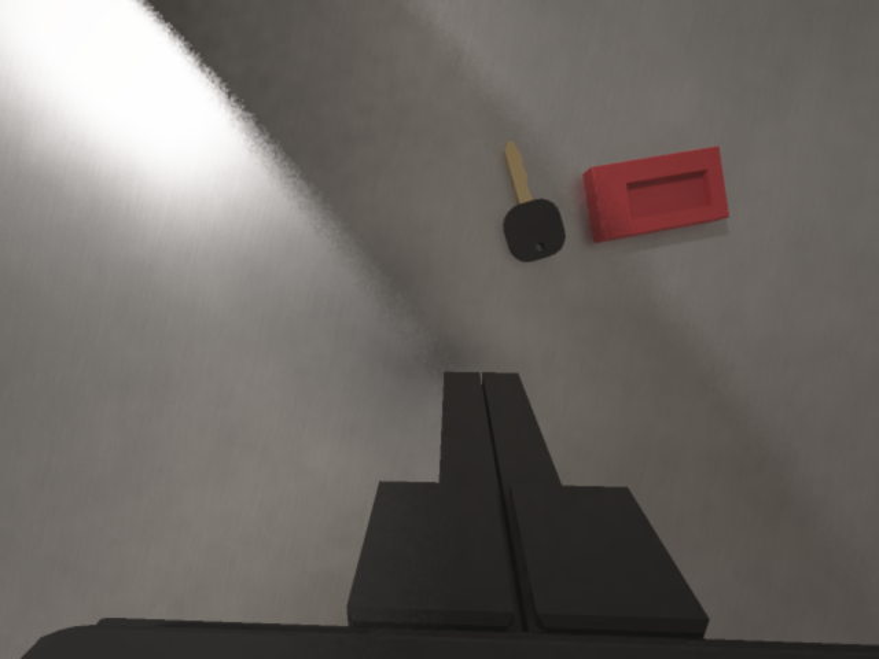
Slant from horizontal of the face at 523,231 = 0 degrees
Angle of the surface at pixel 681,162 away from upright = 90 degrees
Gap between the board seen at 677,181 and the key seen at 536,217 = 0.014 metres
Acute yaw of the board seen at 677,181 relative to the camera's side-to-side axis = 11 degrees
